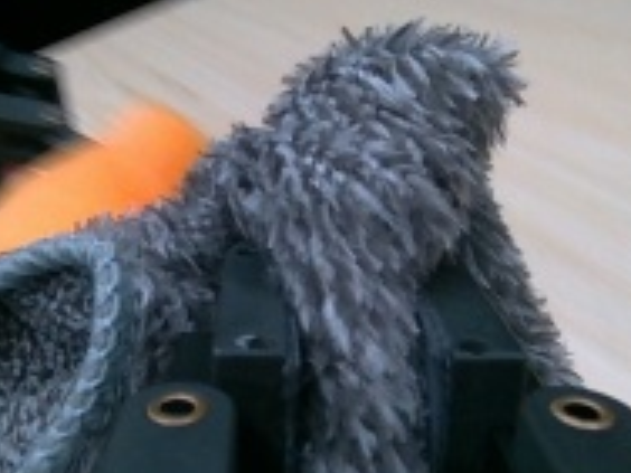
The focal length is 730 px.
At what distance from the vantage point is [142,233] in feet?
0.308

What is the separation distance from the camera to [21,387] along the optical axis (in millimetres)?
97

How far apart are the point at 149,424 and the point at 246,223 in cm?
3.1

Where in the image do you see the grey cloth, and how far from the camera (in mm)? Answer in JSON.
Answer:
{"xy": [377, 172], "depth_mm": 86}

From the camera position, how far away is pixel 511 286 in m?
0.098

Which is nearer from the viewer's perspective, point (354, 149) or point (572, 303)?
point (354, 149)

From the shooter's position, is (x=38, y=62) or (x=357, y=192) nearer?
(x=357, y=192)

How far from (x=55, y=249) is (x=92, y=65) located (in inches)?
19.29

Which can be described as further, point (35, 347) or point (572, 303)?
point (572, 303)

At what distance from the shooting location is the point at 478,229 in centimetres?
9.6

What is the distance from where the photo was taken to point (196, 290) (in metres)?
0.092

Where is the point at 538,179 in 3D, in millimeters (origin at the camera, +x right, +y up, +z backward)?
(105, 27, -355)

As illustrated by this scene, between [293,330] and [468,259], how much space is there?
1.07 inches

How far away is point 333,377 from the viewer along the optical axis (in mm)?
78

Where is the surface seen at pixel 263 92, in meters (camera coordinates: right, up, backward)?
(-0.034, 0.092, -0.467)

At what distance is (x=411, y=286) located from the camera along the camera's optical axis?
0.278ft

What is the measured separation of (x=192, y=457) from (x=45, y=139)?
0.556 ft

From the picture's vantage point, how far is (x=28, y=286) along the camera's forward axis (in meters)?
0.099
